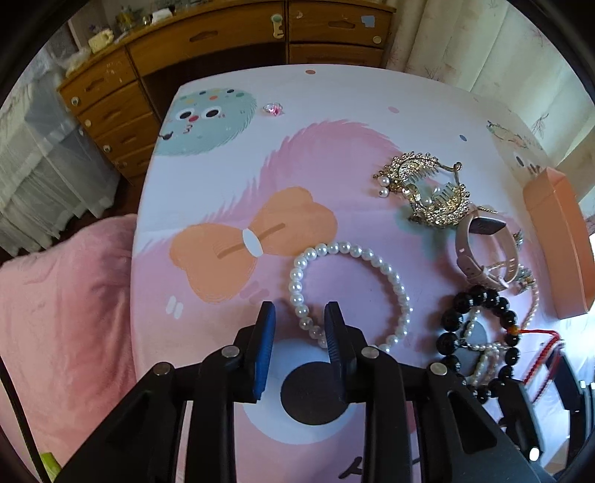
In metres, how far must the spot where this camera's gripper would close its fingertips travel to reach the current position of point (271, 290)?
0.019

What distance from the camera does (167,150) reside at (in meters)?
0.173

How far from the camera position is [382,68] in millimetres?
570

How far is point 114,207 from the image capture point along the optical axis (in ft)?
2.889

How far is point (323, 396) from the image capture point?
4.42 inches

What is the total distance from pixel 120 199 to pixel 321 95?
3.828 ft

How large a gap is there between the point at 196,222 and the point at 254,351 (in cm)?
10.4

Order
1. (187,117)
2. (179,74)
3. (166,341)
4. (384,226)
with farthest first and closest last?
(179,74)
(187,117)
(384,226)
(166,341)

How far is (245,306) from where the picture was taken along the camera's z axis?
13.0cm

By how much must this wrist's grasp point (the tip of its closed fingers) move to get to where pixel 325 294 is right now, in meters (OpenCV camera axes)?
(0.018, -0.010, 0.002)

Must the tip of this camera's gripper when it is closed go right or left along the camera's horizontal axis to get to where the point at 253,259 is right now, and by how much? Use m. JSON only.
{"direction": "left", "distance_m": 0.026}

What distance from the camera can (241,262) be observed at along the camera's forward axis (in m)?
0.139

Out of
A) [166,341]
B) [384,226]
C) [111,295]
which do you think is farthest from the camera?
[111,295]

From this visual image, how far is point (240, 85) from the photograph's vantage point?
20.7 centimetres

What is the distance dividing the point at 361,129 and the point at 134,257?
0.216 metres

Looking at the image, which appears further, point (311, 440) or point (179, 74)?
point (179, 74)

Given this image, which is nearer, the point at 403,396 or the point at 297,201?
the point at 403,396

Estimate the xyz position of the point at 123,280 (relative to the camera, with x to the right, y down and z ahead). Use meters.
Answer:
(-0.292, 0.047, 0.303)

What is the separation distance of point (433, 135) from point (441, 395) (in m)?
0.234

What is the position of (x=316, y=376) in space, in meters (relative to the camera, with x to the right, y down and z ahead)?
(0.011, 0.071, 0.117)

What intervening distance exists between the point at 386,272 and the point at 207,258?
0.114 m

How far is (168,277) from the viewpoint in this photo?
135mm

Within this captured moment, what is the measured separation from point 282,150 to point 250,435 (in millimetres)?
202

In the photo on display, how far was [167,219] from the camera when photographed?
149mm

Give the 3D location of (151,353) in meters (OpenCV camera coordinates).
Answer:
(-0.096, 0.067, 0.118)

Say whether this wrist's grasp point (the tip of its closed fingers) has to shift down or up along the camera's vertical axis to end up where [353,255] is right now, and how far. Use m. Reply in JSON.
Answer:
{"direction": "up", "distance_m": 0.033}

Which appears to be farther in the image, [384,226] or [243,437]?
[384,226]
